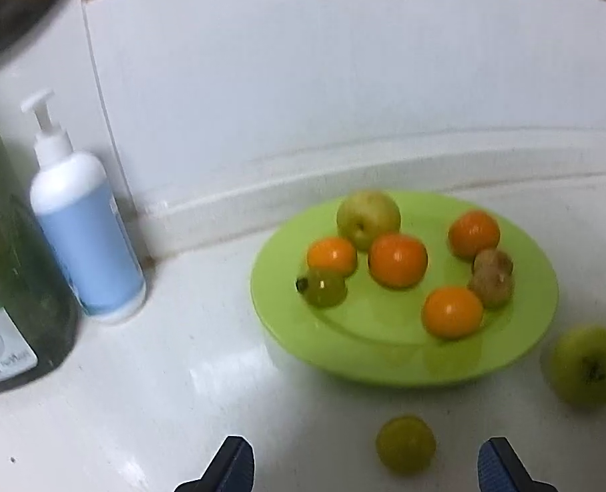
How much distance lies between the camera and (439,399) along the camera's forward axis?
20.6cm

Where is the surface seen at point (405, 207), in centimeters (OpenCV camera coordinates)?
(8.9, -3.6, 35.6)

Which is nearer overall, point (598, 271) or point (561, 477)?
point (561, 477)

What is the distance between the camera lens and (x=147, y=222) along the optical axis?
1.148 ft

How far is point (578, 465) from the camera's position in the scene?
153mm

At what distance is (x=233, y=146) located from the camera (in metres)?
0.351

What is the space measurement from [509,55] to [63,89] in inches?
16.13

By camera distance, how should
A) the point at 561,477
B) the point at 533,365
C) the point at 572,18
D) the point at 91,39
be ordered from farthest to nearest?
the point at 572,18 > the point at 91,39 > the point at 533,365 > the point at 561,477

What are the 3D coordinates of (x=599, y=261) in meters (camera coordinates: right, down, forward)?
(0.257, 0.000, 0.293)

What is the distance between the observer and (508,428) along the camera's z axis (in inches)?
7.17

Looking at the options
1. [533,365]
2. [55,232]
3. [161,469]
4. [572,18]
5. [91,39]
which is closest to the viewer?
[161,469]

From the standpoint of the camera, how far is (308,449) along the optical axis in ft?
0.632

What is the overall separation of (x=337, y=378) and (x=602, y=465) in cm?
16.2

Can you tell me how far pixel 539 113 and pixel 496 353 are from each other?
0.334m

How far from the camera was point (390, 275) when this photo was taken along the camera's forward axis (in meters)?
0.267

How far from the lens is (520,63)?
1.191ft

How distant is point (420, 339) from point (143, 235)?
256mm

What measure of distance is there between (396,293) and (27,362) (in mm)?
279

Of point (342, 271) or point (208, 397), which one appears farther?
point (342, 271)

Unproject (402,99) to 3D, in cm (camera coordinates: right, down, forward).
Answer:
(8.7, -14.2, 36.5)

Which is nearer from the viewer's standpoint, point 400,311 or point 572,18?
point 400,311

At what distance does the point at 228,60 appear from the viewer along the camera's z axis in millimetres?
310

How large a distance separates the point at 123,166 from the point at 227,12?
0.500 feet
